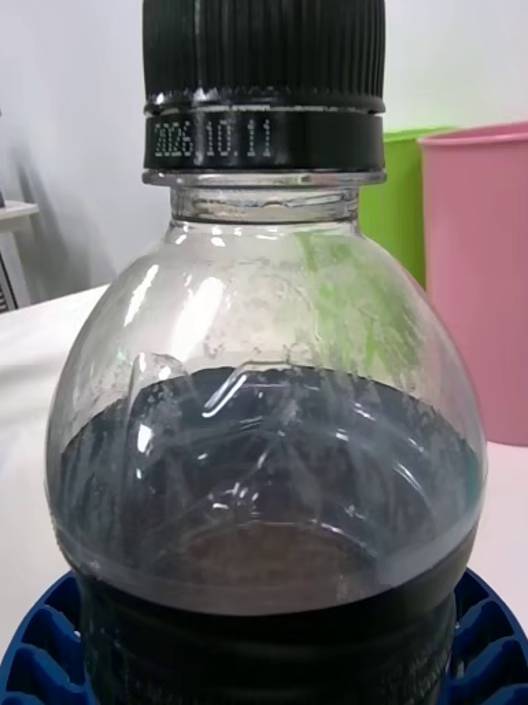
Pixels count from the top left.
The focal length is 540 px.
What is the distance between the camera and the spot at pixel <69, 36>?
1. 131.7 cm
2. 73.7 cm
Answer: 1
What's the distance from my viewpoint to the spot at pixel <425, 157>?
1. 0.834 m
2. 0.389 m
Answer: 2
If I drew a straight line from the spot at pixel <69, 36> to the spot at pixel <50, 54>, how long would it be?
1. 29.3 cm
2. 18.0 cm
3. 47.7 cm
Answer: 2
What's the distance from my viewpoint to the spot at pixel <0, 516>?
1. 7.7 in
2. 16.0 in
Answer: 2
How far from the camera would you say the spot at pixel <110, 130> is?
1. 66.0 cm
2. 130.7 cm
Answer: 2
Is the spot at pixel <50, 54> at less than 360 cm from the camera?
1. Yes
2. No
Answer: 1
